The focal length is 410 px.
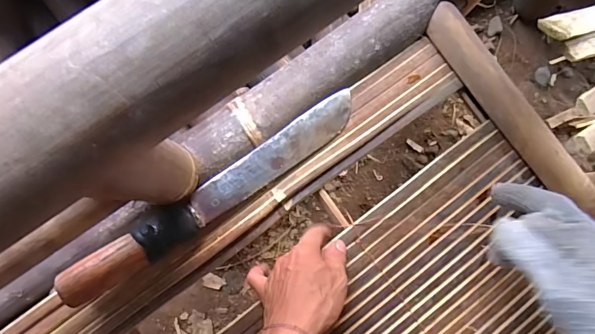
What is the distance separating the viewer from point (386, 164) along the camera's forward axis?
0.80 m

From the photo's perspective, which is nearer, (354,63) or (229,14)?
(229,14)

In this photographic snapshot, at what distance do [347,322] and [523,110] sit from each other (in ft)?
1.02

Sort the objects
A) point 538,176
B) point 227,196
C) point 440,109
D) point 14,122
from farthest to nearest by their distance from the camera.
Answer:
1. point 440,109
2. point 538,176
3. point 227,196
4. point 14,122

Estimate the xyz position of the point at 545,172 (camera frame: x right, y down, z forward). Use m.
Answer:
(0.285, 0.006, 0.465)

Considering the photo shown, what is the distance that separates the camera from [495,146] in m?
0.48

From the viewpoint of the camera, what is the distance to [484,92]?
0.47 meters

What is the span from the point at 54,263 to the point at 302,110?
11.66 inches

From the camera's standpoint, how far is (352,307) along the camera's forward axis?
0.43 meters

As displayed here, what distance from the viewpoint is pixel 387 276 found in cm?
44.1

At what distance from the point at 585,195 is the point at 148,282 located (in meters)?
0.48

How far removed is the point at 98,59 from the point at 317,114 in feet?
0.96

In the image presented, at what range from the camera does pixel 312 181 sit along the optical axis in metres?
0.44

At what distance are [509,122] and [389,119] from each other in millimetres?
140

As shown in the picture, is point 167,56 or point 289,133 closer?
point 167,56

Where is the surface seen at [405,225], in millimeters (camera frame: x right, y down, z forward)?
(120, 65, 452)

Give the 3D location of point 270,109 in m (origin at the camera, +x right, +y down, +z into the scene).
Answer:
(-0.029, -0.062, 0.435)

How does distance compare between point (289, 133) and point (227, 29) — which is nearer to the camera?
point (227, 29)

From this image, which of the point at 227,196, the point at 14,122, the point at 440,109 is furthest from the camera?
the point at 440,109

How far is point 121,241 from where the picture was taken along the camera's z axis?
38.7cm

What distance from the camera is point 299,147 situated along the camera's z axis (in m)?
0.44

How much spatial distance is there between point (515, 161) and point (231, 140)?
1.078 feet

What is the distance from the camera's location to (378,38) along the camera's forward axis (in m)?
0.45
